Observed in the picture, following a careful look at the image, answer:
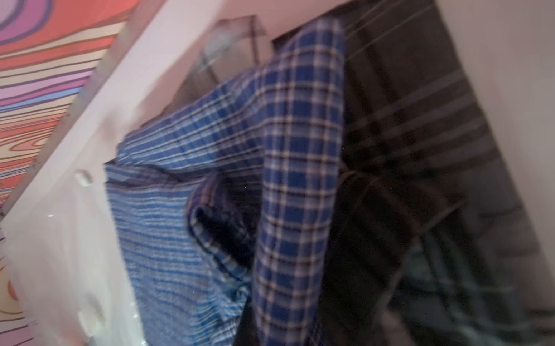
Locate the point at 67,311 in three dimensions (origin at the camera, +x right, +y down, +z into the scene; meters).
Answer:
(-0.396, 0.243, 0.448)

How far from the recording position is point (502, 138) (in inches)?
3.57

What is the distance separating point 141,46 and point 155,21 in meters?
0.026

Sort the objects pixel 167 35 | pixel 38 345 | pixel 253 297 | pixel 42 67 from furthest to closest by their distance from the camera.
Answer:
pixel 38 345 > pixel 42 67 > pixel 167 35 > pixel 253 297

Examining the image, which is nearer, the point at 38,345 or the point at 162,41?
the point at 162,41

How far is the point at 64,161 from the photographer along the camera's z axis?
309mm

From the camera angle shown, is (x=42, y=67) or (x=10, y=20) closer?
(x=10, y=20)

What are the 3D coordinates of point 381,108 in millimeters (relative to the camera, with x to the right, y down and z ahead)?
(37, -22, 87)

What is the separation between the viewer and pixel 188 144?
0.112 metres

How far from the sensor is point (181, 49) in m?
0.163

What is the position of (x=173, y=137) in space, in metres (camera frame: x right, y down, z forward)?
(-0.052, -0.016, 0.117)

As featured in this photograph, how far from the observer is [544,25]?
81 mm

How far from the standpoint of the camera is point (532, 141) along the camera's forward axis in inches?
3.44

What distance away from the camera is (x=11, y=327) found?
0.612 metres

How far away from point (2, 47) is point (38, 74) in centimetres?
4.6

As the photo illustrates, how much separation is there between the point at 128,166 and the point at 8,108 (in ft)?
0.781

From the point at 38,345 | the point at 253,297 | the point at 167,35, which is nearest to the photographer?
the point at 253,297

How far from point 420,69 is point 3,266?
993mm

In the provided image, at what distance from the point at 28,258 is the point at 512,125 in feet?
2.619

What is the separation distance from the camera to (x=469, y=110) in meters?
0.082

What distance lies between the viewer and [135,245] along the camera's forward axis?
0.528 feet

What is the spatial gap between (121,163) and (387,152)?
172mm

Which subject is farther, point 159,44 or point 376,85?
point 159,44
